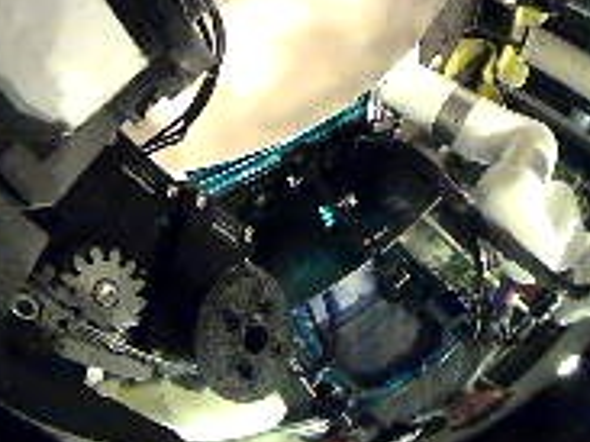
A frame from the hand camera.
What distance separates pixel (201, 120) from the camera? 18.4 cm
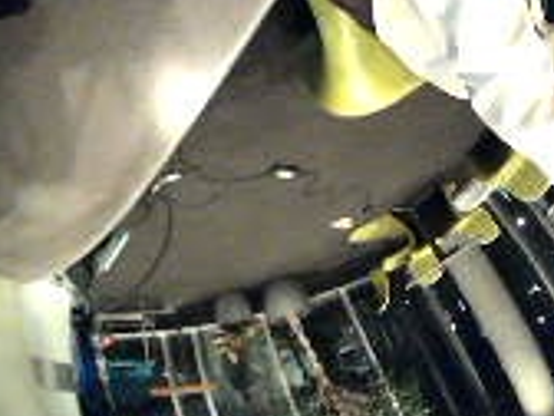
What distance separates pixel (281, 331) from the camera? 417.6 cm
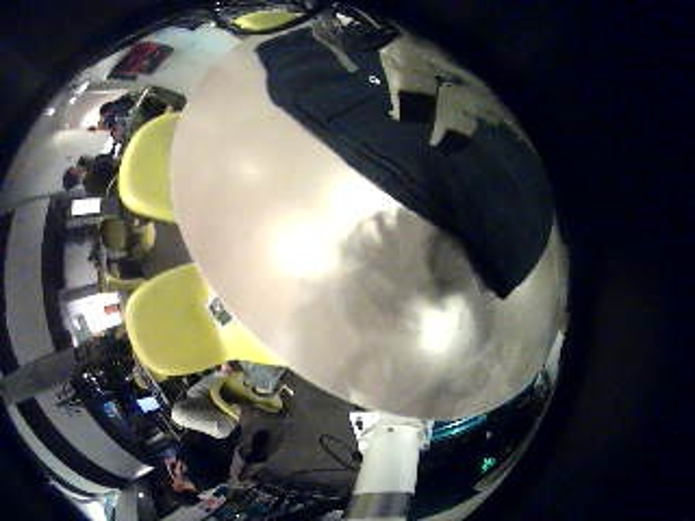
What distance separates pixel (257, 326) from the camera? 19.5 cm
